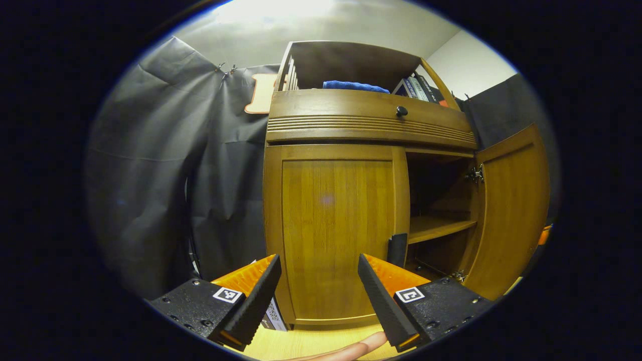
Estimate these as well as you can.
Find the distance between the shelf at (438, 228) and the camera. 304 mm
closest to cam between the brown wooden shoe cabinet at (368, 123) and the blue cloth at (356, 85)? The brown wooden shoe cabinet
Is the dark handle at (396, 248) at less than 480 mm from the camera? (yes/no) Yes
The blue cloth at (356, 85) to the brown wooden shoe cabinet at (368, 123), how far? 149 mm
